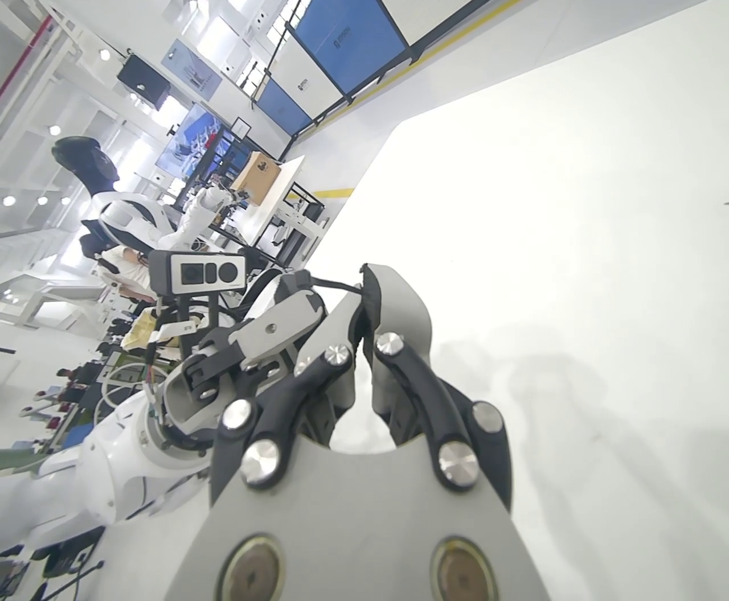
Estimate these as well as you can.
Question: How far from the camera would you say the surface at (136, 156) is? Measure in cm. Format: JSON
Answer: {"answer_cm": 391.6}

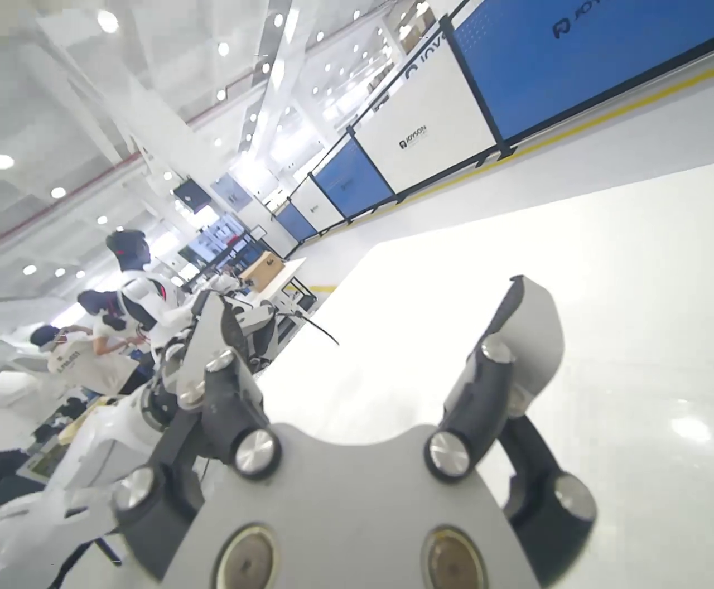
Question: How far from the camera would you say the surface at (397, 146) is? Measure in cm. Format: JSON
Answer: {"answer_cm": 286.2}

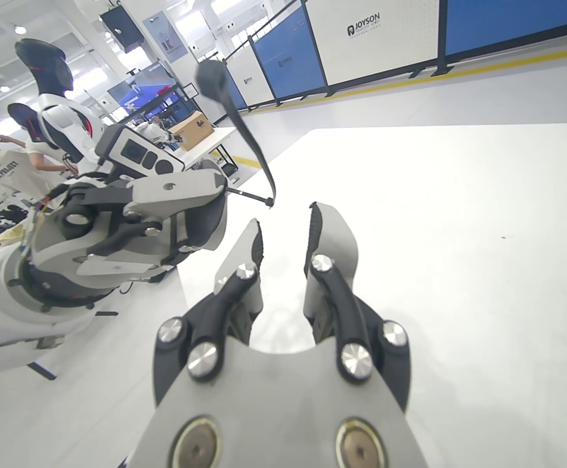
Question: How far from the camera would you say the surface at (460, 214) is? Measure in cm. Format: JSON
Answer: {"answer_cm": 25.9}

